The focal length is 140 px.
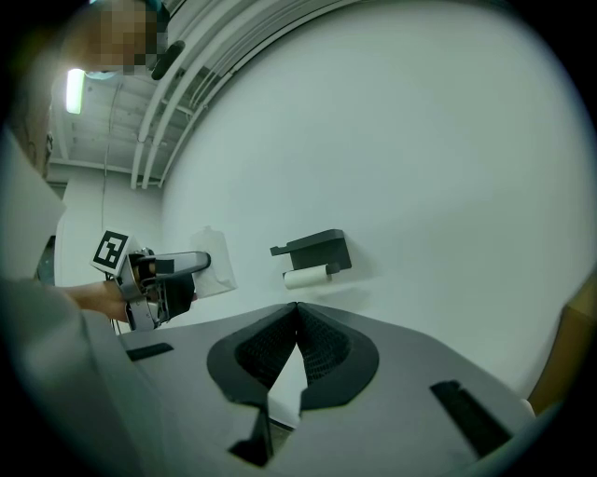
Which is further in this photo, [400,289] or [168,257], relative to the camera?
[400,289]

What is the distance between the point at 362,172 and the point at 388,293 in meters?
0.29

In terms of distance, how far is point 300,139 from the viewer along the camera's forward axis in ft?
1.33

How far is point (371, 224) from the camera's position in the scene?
0.31 meters

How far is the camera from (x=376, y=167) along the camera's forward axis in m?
0.30

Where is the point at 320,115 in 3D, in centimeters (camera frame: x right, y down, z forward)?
(6.9, -39.1, 37.0)

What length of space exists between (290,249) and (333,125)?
38.1 centimetres

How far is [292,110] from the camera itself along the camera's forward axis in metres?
0.42

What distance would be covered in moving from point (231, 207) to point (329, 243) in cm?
45.4

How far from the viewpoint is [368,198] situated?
0.31 m

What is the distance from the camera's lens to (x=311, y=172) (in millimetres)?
386

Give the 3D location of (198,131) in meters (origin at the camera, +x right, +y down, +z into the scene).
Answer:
(-0.937, -0.972, 0.964)

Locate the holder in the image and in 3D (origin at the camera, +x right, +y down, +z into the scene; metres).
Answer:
(315, 252), at (0.045, 0.043, 0.375)

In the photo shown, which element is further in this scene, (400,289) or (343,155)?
(343,155)

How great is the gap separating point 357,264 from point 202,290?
1.052ft

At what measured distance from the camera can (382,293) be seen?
28.7cm

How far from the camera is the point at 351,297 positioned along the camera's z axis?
1.066ft

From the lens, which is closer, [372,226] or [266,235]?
[372,226]
